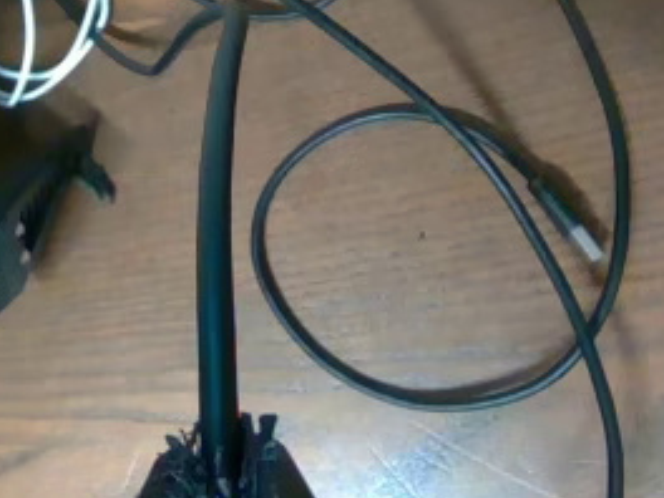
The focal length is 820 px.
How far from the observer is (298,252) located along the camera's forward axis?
0.336m

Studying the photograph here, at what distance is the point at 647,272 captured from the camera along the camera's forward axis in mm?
307

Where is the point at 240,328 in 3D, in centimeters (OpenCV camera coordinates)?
(-3.9, 3.3, 34.0)

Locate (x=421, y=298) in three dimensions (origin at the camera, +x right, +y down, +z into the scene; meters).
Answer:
(0.033, 0.018, 0.324)

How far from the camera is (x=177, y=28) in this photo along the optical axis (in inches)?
13.93

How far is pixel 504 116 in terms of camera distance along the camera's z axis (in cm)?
32.1

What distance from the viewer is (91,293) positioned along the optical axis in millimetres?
357

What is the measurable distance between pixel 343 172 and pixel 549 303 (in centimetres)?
9.1

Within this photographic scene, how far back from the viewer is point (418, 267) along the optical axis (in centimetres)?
32.5

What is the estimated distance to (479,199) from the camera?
1.053ft

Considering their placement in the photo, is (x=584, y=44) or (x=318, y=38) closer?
(x=584, y=44)

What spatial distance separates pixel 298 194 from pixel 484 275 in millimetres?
79

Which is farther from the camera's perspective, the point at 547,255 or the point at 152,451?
the point at 152,451

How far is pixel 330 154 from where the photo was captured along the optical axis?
0.335 m

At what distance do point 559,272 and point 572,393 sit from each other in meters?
0.043

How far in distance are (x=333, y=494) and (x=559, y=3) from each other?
206 mm

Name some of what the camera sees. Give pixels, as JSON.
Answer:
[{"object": "gripped black cord", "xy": [220, 222]}]

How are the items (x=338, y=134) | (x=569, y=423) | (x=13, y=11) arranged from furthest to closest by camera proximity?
(x=13, y=11) → (x=338, y=134) → (x=569, y=423)
